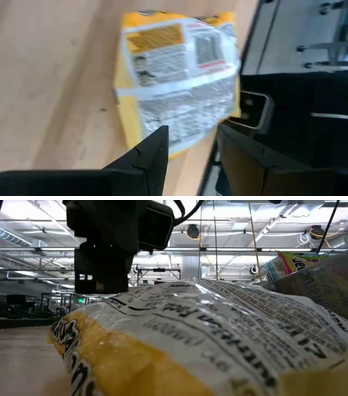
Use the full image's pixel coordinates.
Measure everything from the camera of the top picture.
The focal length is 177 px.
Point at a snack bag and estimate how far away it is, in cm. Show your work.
Pixel: (177, 73)
Opposite edges: (174, 156), (179, 13)
Size in the image = sqrt((179 - 174)**2 + (156 - 13)**2) = 143 px
True size ~ 10.7 cm
Depth = focal length * true size / size in the image = 177 * 10.7 / 143 = 13.2 cm
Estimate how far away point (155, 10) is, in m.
0.15
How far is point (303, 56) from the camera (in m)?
3.00
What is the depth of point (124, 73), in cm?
11.7
